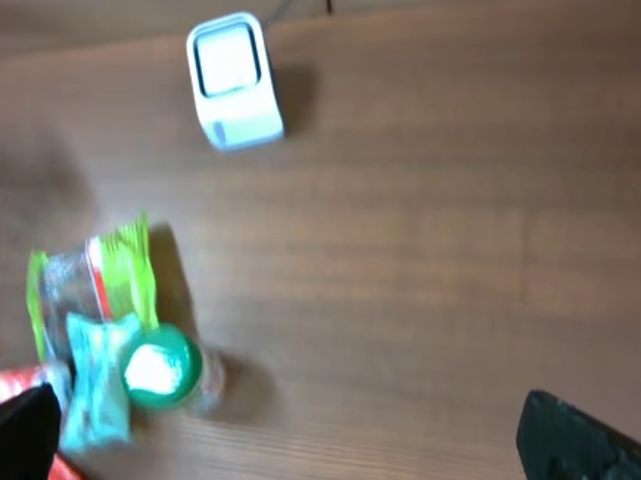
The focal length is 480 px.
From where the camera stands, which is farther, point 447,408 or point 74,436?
point 74,436

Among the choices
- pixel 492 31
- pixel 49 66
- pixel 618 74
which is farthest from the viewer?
pixel 49 66

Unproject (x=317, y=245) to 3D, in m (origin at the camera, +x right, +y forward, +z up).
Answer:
(-0.004, 0.494, -0.005)

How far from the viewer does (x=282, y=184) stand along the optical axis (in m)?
0.53

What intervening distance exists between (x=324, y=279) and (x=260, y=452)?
171 mm

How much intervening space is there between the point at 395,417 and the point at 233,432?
0.484 feet

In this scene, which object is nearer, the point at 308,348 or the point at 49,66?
the point at 308,348

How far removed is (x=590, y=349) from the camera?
410 mm

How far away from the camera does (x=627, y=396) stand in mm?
392

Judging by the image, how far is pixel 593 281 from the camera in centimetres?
43.1

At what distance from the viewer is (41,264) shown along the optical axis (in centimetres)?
50.9

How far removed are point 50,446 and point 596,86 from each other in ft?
1.88

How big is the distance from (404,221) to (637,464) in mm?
423

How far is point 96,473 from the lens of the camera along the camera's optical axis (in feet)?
1.45

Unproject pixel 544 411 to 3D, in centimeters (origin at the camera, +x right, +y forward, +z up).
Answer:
(4.0, 8.9, -3.1)

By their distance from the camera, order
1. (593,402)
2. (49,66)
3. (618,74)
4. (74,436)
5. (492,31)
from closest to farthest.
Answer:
(593,402) < (74,436) < (618,74) < (492,31) < (49,66)

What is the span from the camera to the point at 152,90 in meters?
0.63

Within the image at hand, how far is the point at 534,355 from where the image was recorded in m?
0.42

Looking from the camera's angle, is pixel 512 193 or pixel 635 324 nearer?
pixel 635 324

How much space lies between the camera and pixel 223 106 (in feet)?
1.68

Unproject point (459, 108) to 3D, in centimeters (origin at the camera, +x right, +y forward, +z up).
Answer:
(14.9, 52.8, 14.3)

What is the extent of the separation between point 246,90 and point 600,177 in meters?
0.36

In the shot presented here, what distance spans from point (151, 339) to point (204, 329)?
0.302 feet
